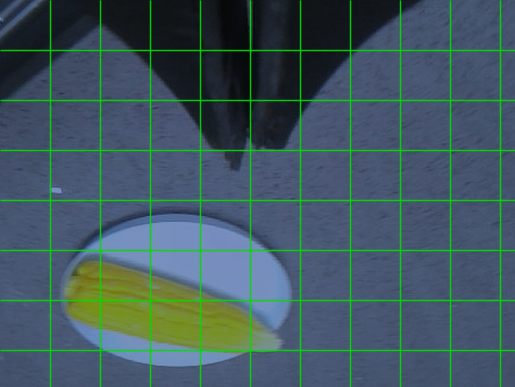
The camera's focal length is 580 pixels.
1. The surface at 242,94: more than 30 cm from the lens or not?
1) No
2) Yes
1
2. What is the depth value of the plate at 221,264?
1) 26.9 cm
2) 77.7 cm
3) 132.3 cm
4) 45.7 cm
4
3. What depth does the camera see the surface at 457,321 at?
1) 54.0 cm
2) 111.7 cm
1
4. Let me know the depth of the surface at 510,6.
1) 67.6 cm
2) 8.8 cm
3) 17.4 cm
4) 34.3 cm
4
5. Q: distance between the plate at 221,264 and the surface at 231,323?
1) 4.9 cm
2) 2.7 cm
1
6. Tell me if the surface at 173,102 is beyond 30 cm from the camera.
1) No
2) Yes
2
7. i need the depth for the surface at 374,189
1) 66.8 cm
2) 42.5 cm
2
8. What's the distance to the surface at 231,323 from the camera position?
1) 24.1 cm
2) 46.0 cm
2
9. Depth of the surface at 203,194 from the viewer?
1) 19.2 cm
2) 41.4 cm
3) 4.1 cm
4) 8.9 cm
2
